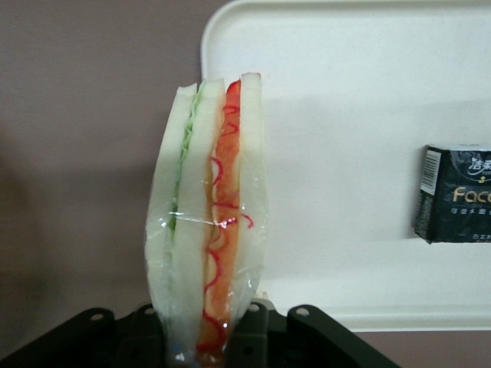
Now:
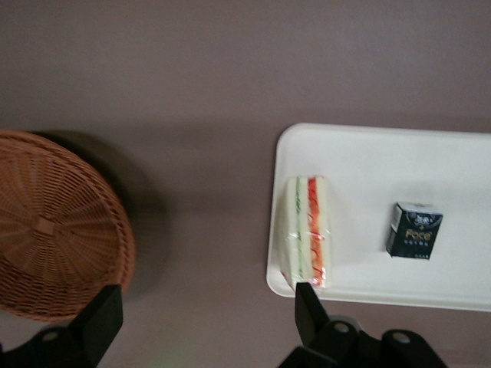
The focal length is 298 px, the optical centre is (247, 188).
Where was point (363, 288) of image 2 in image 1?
[382, 307]
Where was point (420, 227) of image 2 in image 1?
[480, 179]
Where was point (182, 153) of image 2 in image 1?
[38, 84]
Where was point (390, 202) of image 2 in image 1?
[414, 147]
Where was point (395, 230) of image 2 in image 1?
[431, 193]
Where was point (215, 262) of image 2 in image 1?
[125, 283]
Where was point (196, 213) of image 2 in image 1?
[80, 196]
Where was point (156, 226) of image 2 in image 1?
[12, 226]
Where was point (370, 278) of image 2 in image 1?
[393, 289]
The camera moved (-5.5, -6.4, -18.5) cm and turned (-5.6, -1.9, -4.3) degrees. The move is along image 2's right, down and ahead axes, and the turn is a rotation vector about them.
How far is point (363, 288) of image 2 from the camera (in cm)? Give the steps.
Same point in image 1: (382, 307)
Lens distortion: small
Without the rotation = (382, 307) rotated by (5.6, 1.9, 4.3) degrees = (381, 286)
Parallax in x = 381 − 363 = 18 px
Pixels from centre = 381 − 247 = 134 px
Depth = (focal length × move right − pixels from centre × move ahead) ÷ parallax = (298 × (-5.5) − 134 × (-18.5)) ÷ 18 = (-1639 − (-2479)) ÷ 18 = 840 ÷ 18 = 46.7 cm
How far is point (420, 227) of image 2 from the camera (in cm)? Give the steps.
Same point in image 1: (480, 179)
Lens distortion: small
Without the rotation = (480, 179) rotated by (5.6, 1.9, 4.3) degrees = (499, 168)
Parallax in x = 499 − 420 = 79 px
Pixels from centre = 499 − 247 = 252 px
Depth = (focal length × move right − pixels from centre × move ahead) ÷ parallax = (298 × (-5.5) − 252 × (-18.5)) ÷ 79 = (-1639 − (-4662)) ÷ 79 = 3023 ÷ 79 = 38.3 cm
